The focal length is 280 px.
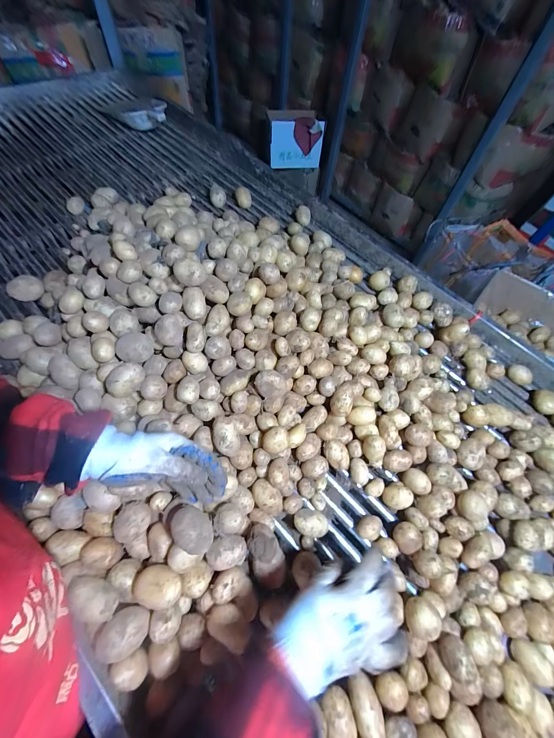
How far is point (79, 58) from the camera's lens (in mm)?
1144

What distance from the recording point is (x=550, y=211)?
1.374 meters

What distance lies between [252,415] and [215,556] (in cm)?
22.0

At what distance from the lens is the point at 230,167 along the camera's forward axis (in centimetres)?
96.5

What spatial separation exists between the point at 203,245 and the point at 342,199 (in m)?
2.018

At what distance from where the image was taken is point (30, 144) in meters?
0.934

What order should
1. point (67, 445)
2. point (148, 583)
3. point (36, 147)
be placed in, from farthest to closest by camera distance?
point (36, 147), point (148, 583), point (67, 445)

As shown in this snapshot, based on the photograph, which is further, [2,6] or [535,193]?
[535,193]

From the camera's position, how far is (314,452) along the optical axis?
50.1 cm

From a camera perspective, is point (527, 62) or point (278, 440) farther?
point (527, 62)

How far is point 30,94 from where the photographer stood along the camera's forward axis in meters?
1.014

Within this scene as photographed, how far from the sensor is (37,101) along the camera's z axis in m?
1.019

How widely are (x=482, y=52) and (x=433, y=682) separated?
6.418 feet

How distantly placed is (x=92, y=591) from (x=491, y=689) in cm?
55.3

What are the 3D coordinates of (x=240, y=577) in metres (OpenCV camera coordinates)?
(-0.052, 0.298, 0.396)

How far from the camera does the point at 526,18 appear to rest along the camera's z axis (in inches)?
40.01

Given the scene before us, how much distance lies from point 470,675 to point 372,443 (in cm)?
30.7

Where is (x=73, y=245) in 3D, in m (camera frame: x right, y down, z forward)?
(-0.506, -0.307, 0.690)

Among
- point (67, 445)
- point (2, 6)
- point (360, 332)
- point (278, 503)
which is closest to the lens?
point (67, 445)

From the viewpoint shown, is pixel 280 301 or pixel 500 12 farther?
pixel 500 12

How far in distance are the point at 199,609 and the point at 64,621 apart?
6.39 inches

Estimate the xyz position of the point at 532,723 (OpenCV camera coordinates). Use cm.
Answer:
(34.9, 48.5, 38.1)

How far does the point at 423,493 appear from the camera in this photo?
0.502m
